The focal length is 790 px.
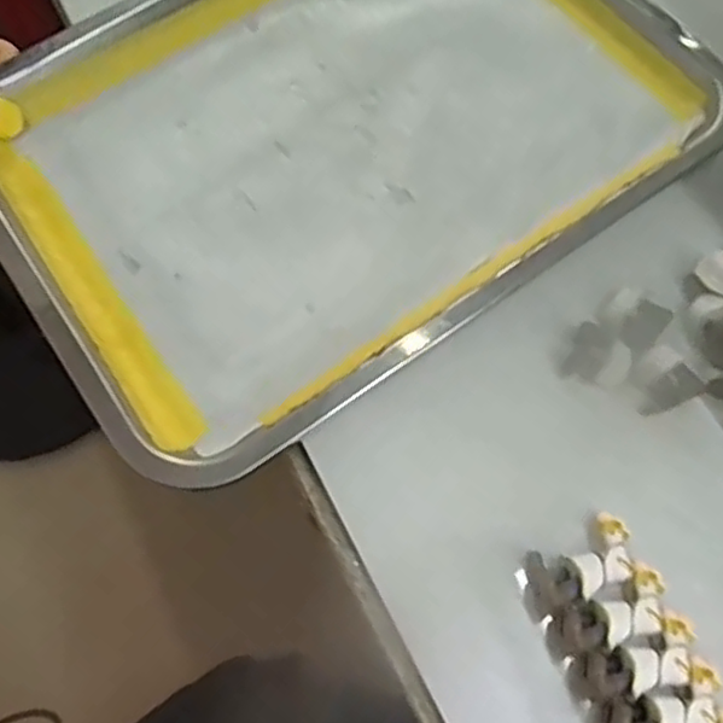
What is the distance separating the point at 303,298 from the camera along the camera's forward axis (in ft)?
1.20

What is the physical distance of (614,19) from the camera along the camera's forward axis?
43.3 centimetres

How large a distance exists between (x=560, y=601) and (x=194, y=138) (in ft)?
0.94

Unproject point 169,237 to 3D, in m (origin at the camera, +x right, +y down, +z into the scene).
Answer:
(-0.093, -0.061, 0.385)

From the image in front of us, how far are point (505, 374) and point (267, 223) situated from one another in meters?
0.14

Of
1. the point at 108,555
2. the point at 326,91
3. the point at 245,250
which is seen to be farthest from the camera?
the point at 108,555

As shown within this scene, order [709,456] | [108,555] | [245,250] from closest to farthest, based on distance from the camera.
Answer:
1. [709,456]
2. [245,250]
3. [108,555]

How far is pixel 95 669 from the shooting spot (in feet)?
3.46

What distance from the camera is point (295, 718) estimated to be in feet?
1.70

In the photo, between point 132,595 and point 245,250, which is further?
point 132,595

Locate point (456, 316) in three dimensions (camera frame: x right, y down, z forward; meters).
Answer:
(0.043, -0.020, 0.354)

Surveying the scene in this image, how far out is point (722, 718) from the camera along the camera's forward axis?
11.31 inches

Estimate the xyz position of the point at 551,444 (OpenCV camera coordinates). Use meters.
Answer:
(0.085, 0.037, 0.349)

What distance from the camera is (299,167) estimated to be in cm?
40.1

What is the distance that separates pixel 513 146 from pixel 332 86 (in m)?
0.10

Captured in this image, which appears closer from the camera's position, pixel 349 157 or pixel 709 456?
pixel 709 456

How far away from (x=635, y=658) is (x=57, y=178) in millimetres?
355

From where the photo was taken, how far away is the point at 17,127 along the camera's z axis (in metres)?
0.42

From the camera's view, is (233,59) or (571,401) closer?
(571,401)

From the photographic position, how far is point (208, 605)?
1106mm

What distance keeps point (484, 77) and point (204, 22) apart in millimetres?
161

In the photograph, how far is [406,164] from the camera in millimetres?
398
